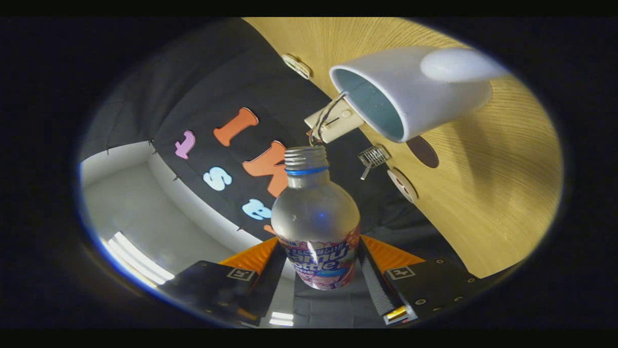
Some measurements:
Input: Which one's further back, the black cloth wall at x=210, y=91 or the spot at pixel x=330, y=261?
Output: The black cloth wall at x=210, y=91.
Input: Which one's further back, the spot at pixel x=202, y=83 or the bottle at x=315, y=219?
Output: The spot at pixel x=202, y=83.
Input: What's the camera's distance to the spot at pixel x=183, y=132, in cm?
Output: Approximately 86 cm.
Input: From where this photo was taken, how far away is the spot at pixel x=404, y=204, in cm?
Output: Approximately 124 cm.
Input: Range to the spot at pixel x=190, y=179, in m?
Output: Approximately 1.04 m.
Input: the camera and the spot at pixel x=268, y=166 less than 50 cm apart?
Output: No.
